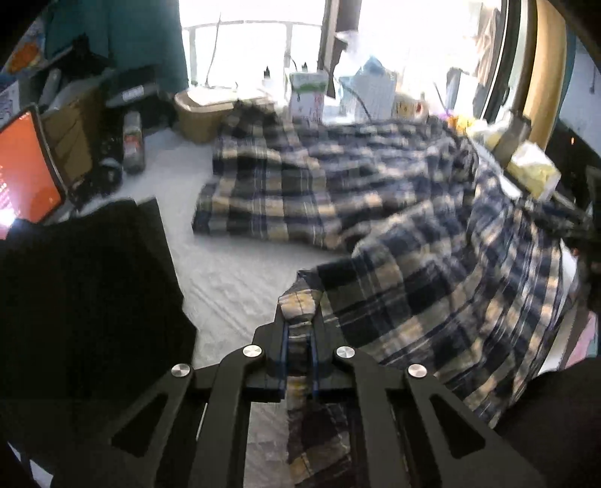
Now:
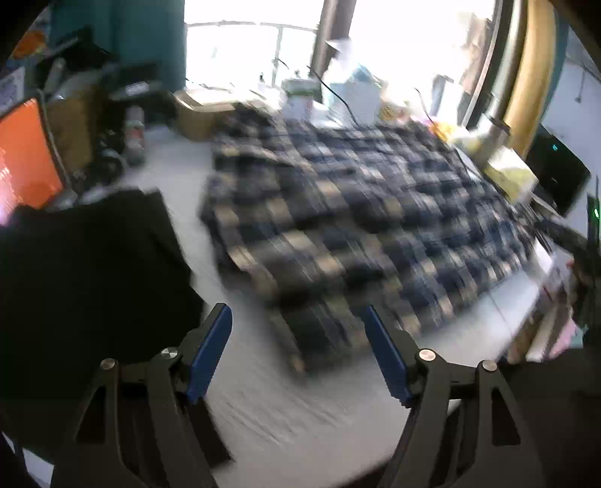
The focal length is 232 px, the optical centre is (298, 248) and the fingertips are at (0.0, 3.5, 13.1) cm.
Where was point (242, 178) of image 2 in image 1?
[242, 182]
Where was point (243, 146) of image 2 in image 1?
[244, 147]
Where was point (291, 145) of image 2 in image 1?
[299, 144]
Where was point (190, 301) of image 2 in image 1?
[180, 327]
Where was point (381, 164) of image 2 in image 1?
[397, 160]
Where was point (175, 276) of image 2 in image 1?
[166, 296]
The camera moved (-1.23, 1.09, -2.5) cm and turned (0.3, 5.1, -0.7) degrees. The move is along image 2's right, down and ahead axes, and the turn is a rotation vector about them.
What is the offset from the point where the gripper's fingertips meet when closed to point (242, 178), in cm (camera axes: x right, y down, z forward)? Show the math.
In image 1: (242, 182)
Lens distortion: small
With the camera's turn undone = (242, 182) rotated by (-0.3, -5.1, 0.7) degrees = (221, 181)
Shift in x = 221 - 242 = -21 px
Pixels from centre = 221 - 298 = -77 px
Depth = (focal length × move right - pixels from centre × move ahead) / shift = (232 × (-1.23) - (-77) × (-2.5)) / (-21) = (-285.36 - 192.5) / (-21) = -477.86 / (-21) = 22.8 cm
Right of the camera ≈ -5.8 cm
Down from the camera ≈ -7.2 cm
Offset = (right, down, depth) - fingertips = (-5.8, -7.2, 22.8) - (0.0, 3.5, 13.1) = (-5.8, -10.7, 9.7) cm
Between the fingers? no
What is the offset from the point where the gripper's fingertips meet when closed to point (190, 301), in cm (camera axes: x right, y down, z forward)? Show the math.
In image 1: (180, 327)
Lens distortion: too large to triangulate
Depth by eye ≈ 14.1 cm
Right of the camera ≈ -7.3 cm
Down from the camera ≈ 3.6 cm
Offset = (right, down, depth) - fingertips = (-7.3, 3.6, 14.1) - (0.0, 3.5, 13.1) = (-7.3, 0.1, 1.0) cm
Between the fingers? no
